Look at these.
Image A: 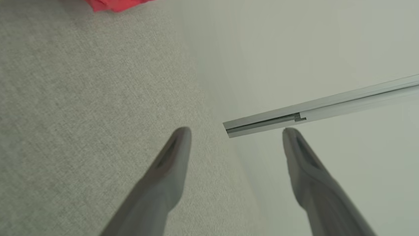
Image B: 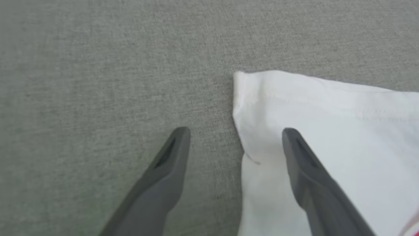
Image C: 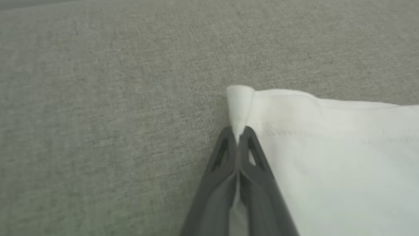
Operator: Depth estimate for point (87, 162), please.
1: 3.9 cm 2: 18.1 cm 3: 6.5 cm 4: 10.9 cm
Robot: 4
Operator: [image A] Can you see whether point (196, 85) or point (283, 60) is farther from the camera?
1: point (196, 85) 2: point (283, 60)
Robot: 2
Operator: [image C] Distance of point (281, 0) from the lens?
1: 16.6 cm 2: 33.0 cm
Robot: 1
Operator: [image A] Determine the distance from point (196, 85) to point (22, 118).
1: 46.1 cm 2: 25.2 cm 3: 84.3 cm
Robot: 2
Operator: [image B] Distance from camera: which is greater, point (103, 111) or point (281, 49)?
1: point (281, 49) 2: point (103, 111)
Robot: 1
